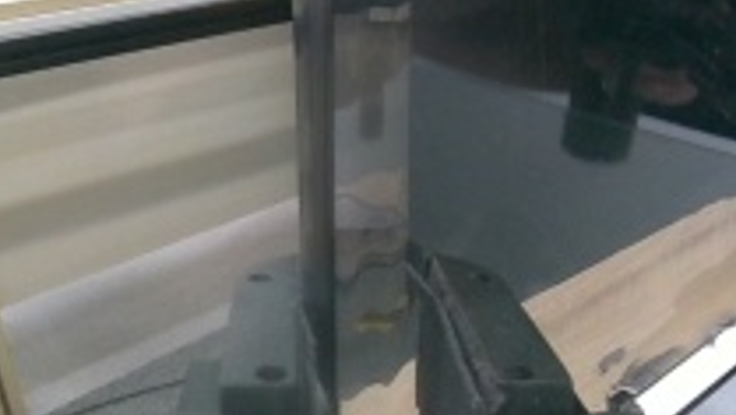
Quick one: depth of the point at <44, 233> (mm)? It's roughly 1284 millimetres from the lens.
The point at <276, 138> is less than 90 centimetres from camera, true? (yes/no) no
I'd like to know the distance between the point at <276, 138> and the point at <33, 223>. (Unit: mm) Just about 529 millimetres.
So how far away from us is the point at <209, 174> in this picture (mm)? 1499 millimetres or so.
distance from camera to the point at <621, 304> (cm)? 16.4 centimetres from the camera.
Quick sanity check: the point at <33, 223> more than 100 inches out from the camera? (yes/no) no
